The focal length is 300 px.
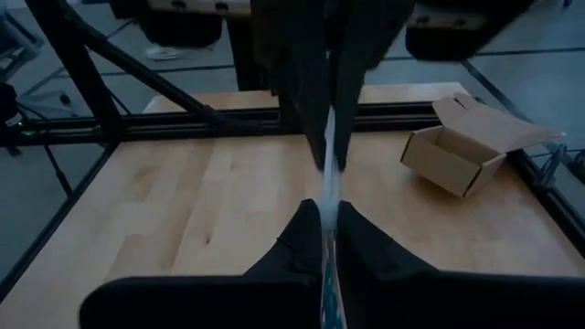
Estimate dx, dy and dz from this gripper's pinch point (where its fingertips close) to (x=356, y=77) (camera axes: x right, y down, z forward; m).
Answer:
(0.016, -0.057, 0.019)

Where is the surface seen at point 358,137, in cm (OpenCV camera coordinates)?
(12.1, -5.5, 57.0)

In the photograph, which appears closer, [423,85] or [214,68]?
[423,85]

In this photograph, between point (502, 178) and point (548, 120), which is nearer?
point (502, 178)

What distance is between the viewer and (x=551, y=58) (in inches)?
93.68

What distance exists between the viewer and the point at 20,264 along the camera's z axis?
401mm

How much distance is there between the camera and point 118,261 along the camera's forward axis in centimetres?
39.7

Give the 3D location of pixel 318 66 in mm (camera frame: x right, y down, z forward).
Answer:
(10, -43, 127)

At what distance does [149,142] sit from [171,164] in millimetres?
99

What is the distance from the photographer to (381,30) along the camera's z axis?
13.7 cm

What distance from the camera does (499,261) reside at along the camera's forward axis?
1.200 feet

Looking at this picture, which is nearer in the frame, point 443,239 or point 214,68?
point 443,239

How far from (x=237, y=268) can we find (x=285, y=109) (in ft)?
1.029

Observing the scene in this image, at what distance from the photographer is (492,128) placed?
1.625 feet

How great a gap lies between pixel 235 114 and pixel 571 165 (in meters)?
1.750

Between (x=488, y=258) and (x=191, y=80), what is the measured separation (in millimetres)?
2499

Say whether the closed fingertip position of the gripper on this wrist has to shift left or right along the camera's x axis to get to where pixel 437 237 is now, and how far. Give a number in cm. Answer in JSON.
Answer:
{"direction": "right", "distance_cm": 18.0}

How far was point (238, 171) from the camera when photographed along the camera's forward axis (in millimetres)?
518

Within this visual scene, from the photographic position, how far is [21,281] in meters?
0.385

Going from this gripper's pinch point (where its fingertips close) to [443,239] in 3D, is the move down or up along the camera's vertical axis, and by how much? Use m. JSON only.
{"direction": "down", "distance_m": 0.080}

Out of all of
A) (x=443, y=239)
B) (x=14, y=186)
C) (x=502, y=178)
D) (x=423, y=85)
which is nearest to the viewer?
(x=443, y=239)

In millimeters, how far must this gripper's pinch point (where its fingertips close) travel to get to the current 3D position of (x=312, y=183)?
377

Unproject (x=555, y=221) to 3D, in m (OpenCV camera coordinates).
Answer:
(0.357, 0.076, 0.403)

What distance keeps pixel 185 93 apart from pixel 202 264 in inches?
12.58

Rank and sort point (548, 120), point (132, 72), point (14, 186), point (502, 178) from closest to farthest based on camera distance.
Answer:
point (502, 178)
point (132, 72)
point (14, 186)
point (548, 120)

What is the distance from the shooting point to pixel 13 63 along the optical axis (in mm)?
1699

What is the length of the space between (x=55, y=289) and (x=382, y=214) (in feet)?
1.457
